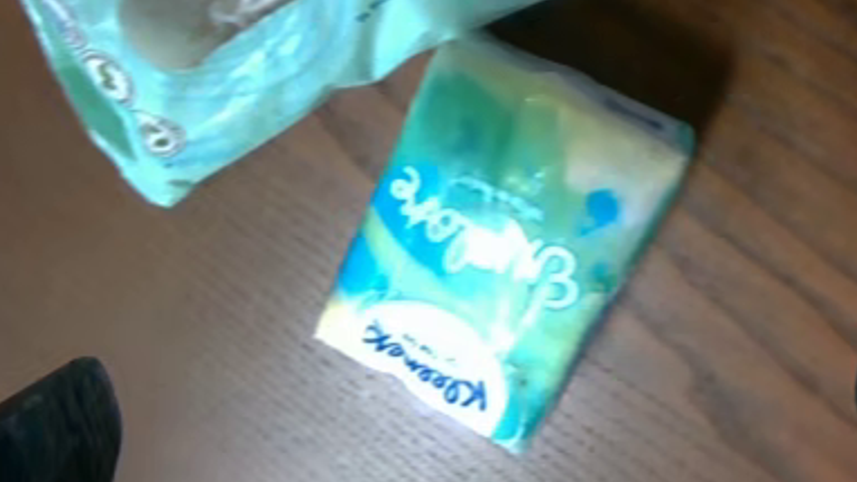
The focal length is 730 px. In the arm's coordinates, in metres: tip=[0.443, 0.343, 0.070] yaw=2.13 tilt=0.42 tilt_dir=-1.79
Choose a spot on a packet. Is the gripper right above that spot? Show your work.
Packet: at (530, 180)
Going straight down, the gripper lands at: (539, 288)
Error right in the image ≈ -0.003 m
Error up in the image ≈ 0.020 m
Image right, in the arm's axes = (cos(yaw), sin(yaw)) = (cos(2.13), sin(2.13)) = (-0.531, 0.848)
Image up, in the arm's axes = (-sin(yaw), cos(yaw)) = (-0.848, -0.531)
Move = error right × image right + error up × image up = -0.003 × (-0.531, 0.848) + 0.020 × (-0.848, -0.531) = (-0.015, -0.013) m
Goal = tip + move = (0.443, 0.343) + (-0.015, -0.013) = (0.428, 0.330) m
Length of the move = √((-0.015)² + (-0.013)²) = 0.01985 m
Lined up (within 0.02 m)? 0.01985 < 0.02, so yes
